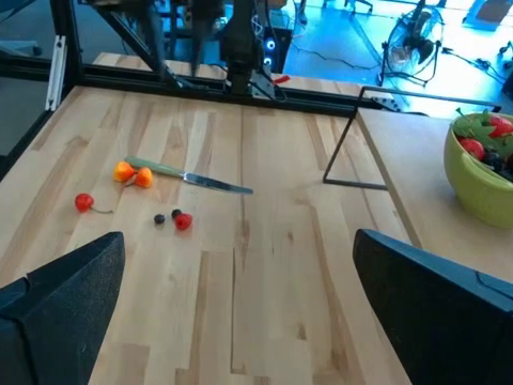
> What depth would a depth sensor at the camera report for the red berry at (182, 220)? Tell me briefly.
Estimated at 490 millimetres.
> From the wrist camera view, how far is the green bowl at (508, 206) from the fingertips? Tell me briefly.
Estimated at 311 millimetres.
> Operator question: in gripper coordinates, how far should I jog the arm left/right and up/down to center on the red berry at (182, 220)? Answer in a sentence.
To line the gripper up with the red berry at (182, 220) in its own frame, it should move 57 millimetres to the left and 154 millimetres down.
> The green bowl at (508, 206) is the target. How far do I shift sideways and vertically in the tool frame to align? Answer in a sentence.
Move 245 millimetres to the right and 62 millimetres down.
